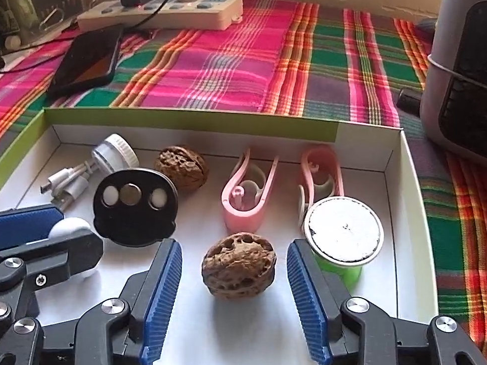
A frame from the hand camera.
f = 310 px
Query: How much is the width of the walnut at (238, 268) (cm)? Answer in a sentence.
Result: The real-world width of the walnut at (238, 268) is close to 3.0 cm.
